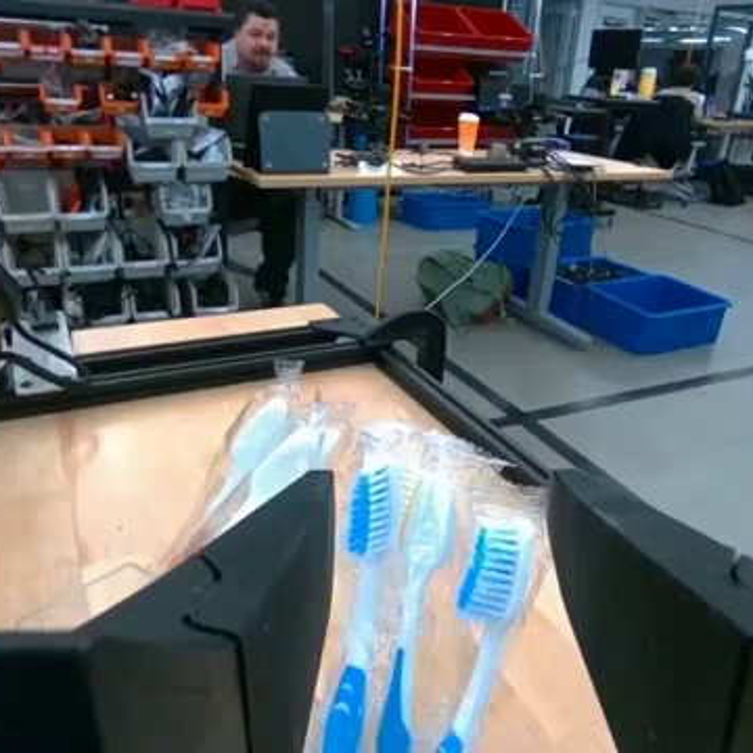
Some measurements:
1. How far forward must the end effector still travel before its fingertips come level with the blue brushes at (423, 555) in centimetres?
7.1 centimeters.
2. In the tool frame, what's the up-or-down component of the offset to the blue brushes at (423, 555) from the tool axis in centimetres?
6.2 centimeters down.
